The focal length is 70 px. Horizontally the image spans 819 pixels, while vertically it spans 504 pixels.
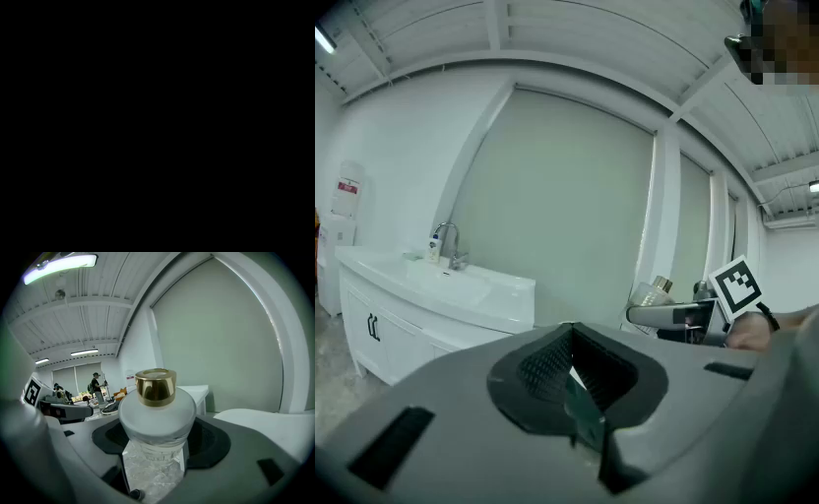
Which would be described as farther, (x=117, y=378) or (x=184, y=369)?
(x=117, y=378)

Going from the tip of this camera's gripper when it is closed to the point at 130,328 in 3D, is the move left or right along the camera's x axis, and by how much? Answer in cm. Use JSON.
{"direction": "left", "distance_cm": 93.2}

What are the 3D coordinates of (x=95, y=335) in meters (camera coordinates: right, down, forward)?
(-2.510, -1.686, 2.234)

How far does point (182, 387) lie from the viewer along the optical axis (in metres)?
0.970

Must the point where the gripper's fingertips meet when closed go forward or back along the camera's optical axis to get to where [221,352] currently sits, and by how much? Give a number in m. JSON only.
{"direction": "forward", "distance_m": 0.541}

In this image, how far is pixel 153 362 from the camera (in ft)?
4.507

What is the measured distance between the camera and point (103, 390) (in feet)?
12.598

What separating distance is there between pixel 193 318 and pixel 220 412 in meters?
1.276

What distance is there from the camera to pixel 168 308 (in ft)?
3.492

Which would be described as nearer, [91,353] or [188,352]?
[188,352]

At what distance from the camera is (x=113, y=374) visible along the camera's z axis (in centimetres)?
435.5

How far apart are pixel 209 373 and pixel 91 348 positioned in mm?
4784

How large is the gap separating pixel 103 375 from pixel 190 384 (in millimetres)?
4888

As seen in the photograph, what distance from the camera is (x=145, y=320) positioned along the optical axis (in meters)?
1.371

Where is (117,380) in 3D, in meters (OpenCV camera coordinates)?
(-2.615, 0.188, 4.426)

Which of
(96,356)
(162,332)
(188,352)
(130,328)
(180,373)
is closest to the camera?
(188,352)

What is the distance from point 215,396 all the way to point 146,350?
4.747ft

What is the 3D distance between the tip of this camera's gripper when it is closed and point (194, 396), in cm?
69.1

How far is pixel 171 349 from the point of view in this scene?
3.919 feet

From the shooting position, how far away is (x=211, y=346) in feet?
2.367

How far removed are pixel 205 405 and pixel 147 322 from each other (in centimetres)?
178.2

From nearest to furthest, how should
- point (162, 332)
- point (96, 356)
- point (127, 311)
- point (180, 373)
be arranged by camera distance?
point (180, 373) < point (162, 332) < point (127, 311) < point (96, 356)

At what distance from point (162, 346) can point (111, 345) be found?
3385 mm

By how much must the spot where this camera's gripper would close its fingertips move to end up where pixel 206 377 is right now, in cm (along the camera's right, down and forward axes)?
(60.8, -4.7, 71.5)

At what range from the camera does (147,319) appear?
1.303 metres

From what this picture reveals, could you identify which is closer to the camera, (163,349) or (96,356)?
(163,349)

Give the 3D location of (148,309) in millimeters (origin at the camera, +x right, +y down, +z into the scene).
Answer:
(-211, -1553, 1343)
